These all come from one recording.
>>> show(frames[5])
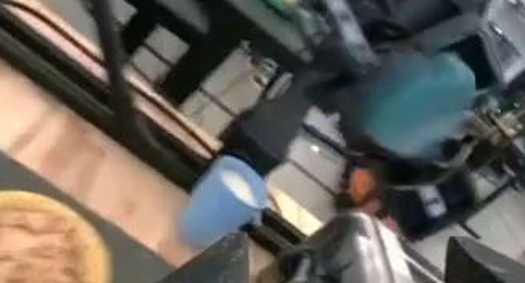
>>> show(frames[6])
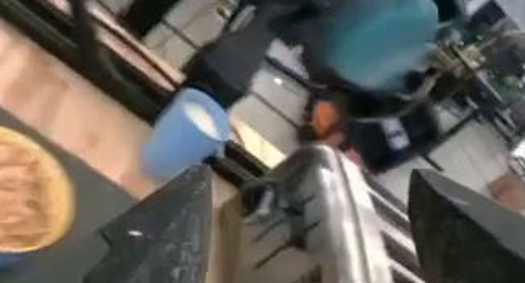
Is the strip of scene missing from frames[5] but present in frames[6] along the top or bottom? Bottom
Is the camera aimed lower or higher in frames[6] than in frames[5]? Lower
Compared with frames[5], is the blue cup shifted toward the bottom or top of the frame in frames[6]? Top
